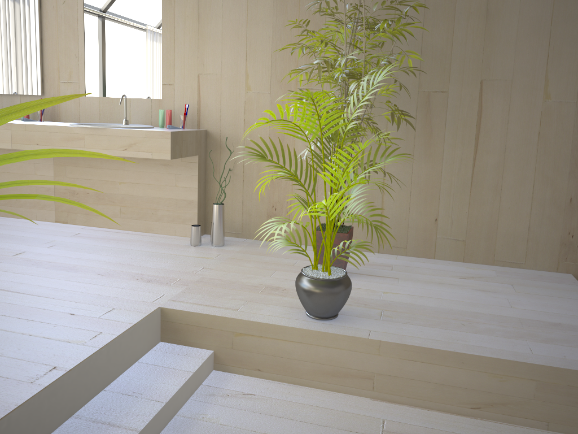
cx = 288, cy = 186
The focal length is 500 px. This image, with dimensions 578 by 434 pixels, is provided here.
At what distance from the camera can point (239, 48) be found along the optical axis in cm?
347

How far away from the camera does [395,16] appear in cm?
317

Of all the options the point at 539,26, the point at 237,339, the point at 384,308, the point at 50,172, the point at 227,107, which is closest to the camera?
the point at 237,339

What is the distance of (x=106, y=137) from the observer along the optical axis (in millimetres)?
3226

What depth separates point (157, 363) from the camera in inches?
84.5

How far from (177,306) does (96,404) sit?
592mm

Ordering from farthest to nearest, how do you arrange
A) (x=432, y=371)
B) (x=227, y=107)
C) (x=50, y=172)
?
(x=50, y=172), (x=227, y=107), (x=432, y=371)

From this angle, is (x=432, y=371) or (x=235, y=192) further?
(x=235, y=192)

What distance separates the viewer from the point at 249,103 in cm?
350

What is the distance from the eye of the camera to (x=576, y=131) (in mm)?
2989

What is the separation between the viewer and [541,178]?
3.07 m

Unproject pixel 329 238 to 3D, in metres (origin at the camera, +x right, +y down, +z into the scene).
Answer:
(0.18, 0.22, 2.16)

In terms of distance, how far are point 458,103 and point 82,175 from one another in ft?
8.99

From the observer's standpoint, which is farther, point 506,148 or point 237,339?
point 506,148

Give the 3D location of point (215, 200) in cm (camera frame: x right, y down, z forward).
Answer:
(-54, 10, 366)

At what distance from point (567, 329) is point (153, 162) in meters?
2.74

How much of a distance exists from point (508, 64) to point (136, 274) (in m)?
2.52

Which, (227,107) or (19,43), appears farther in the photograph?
(19,43)

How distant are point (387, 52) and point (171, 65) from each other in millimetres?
1535

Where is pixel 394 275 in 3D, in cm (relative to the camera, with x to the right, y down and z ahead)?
(62, 52, 293)

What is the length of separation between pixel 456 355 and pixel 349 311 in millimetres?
537

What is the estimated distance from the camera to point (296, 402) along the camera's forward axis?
2062mm

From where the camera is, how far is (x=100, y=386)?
6.28 ft
